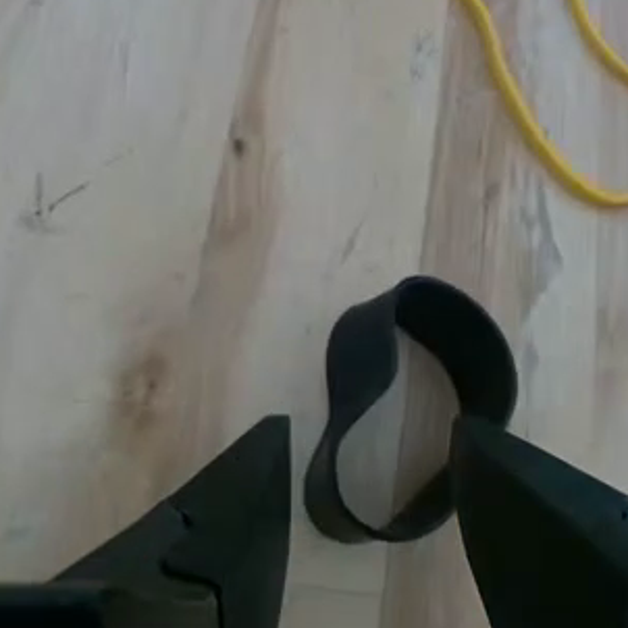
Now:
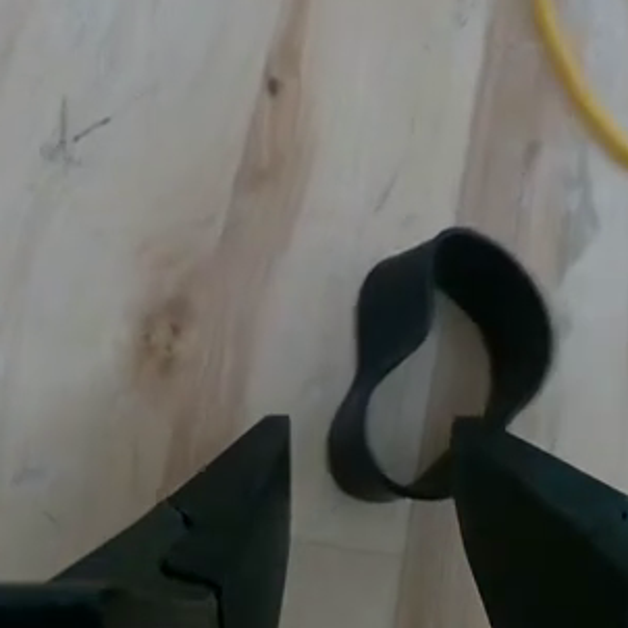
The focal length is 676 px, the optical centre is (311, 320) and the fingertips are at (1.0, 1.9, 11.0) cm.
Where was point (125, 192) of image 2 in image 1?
[100, 255]
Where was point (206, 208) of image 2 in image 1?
[178, 268]
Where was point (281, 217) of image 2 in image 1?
[250, 272]
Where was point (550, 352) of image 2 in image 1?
[515, 388]
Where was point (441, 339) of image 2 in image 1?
[409, 383]
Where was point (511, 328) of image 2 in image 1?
[475, 368]
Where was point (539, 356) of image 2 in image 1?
[505, 393]
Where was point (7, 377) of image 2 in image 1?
out of view
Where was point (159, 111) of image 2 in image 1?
[129, 176]
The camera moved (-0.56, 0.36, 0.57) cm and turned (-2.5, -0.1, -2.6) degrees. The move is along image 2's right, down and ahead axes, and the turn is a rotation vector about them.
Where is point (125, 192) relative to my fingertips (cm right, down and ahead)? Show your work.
Match in image 1: (100, 255)
Lens distortion: small
With the camera's turn undone = (100, 255) rotated by (2.5, 0.1, 2.6) degrees = (104, 216)
Shift in y = 216 - 192 = 24 px
Pixels from centre = 216 - 320 = -104 px
Depth = (focal length * move down - pixels from centre * move ahead) / shift = (676 * 0.36 - (-104) * 0.57) / 24 = (243.36 - (-59.28)) / 24 = 302.64 / 24 = 12.6 cm
Right of the camera = (x - centre x) * depth / focal length = (125 - 311) * 12.6 / 676 = -3.5 cm
Down from the camera = (y - centre y) * depth / focal length = (192 - 320) * 12.6 / 676 = -2.4 cm
From the fingertips = (right, down, depth) - fingertips = (-3.5, -2.4, 12.6) - (1.0, 1.9, 11.0) = (-4.5, -4.3, 1.6) cm
Between the fingers? no
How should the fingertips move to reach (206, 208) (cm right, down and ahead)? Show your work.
Match in image 1: (178, 268)
Lens distortion: small
With the camera's turn undone = (178, 268) rotated by (2.5, 0.1, 2.6) degrees = (182, 232)
Shift in x = 182 - 206 = -24 px
Pixels from centre = 182 - 311 = -129 px
Depth = (focal length * move right - pixels from centre * move ahead) / shift = (676 * (-0.56) - (-129) * 0.57) / (-24) = (-378.56 - (-73.53)) / (-24) = -305.03 / (-24) = 12.7 cm
Right of the camera = (x - centre x) * depth / focal length = (206 - 311) * 12.7 / 676 = -2.0 cm
Down from the camera = (y - centre y) * depth / focal length = (208 - 320) * 12.7 / 676 = -2.1 cm
From the fingertips = (right, down, depth) - fingertips = (-2.0, -2.1, 12.7) - (1.0, 1.9, 11.0) = (-3.0, -4.0, 1.7) cm
Between the fingers? no
